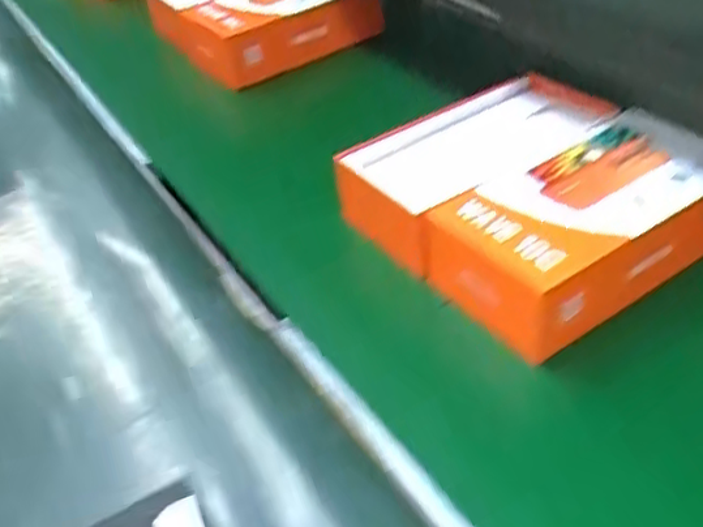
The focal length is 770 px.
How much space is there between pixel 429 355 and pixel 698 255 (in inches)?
7.24

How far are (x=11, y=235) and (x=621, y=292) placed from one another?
0.49 metres

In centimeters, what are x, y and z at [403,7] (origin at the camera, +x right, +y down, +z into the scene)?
(5.8, -28.4, 85.4)

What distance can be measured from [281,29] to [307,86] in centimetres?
12.1

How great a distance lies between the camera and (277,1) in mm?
844

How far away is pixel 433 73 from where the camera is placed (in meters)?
0.98

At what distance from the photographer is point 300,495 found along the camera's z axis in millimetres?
393

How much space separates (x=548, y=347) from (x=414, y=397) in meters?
0.14

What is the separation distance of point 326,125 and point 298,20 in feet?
0.80

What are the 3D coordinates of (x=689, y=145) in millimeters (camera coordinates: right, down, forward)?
(217, -76, 496)

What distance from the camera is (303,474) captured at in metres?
0.40

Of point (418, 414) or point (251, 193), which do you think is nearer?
point (418, 414)

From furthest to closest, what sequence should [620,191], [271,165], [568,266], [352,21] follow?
[271,165] → [352,21] → [620,191] → [568,266]

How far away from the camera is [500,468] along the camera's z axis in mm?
609

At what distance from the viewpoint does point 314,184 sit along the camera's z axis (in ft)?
3.83

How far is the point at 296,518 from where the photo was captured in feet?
1.25

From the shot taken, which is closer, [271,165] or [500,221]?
[500,221]

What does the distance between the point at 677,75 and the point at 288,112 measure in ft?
1.80

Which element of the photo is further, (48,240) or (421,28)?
(421,28)

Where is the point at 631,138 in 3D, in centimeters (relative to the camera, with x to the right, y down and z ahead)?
(18.7, -8.3, 51.4)

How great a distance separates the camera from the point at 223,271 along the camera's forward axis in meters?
0.53

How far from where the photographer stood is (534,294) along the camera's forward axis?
16.31 inches

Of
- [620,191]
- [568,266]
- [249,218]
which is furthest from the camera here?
[249,218]
